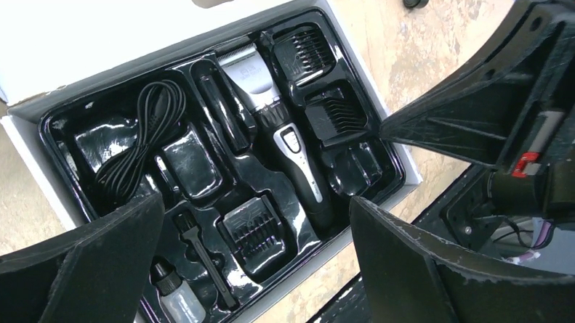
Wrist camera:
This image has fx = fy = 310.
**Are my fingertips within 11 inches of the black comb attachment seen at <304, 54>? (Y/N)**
Y

